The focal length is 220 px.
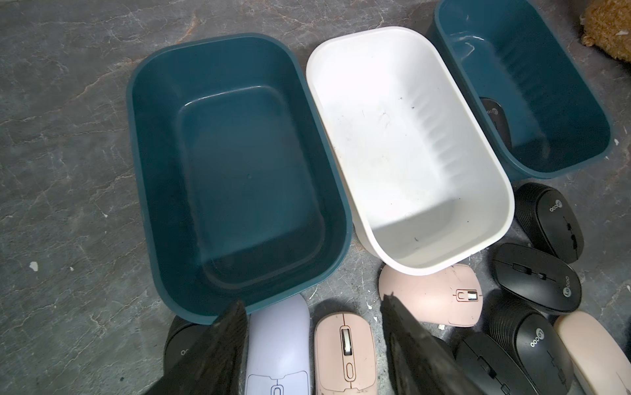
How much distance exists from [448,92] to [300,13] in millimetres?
240

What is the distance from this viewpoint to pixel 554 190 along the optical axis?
27.1cm

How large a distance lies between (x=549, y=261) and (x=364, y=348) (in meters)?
0.232

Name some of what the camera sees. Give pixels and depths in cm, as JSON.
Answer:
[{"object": "pink mouse", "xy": [345, 353], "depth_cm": 19.9}, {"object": "lavender mouse", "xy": [278, 346], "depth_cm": 19.4}]

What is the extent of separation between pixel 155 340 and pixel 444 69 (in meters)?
0.398

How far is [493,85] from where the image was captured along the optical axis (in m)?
0.333

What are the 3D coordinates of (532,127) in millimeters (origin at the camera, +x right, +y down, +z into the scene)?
(315, -82, 320)

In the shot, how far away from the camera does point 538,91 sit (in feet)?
1.012

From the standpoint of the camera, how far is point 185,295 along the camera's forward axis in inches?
6.97

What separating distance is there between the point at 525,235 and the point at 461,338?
0.509 ft

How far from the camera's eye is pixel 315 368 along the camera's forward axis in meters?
0.200

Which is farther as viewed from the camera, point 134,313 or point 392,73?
point 392,73

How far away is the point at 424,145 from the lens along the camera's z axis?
0.292m

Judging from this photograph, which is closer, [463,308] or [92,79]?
[463,308]

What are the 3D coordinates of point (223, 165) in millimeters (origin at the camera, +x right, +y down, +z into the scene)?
(-106, -25, 257)

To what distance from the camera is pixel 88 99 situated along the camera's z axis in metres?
0.264

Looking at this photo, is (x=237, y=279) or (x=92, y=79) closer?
(x=237, y=279)

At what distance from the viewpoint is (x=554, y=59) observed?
286 mm
